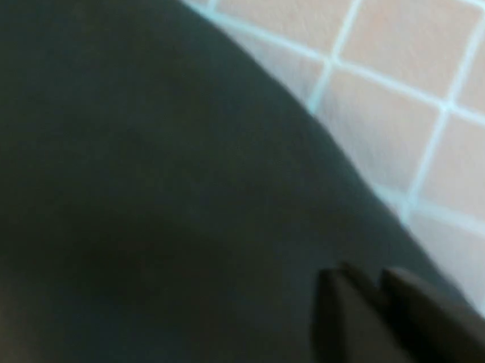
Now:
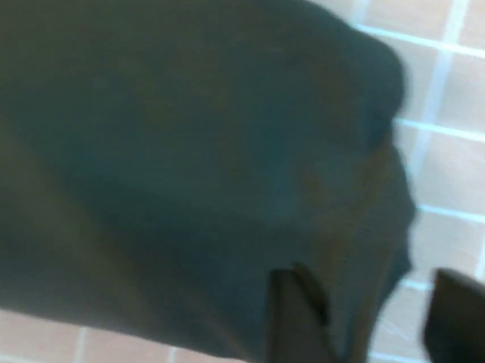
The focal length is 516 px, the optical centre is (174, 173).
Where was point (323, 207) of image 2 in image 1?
out of view
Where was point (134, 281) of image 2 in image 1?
out of view
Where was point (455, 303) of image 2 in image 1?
on the gripper
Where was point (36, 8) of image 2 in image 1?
[8, 112]
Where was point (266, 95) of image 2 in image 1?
[285, 263]
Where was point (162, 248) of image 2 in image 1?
out of view
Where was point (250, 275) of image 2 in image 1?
out of view
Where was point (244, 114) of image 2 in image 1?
[254, 284]
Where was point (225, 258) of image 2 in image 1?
out of view
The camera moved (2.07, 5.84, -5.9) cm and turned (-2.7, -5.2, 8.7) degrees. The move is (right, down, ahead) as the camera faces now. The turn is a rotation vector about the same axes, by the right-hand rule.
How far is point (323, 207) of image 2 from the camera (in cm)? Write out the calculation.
Same point in image 1: out of view, so can't triangulate
Estimated depth ≈ 26.6 cm
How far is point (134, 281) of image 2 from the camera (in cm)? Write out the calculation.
Same point in image 1: out of view, so can't triangulate
Estimated depth ≈ 27.0 cm
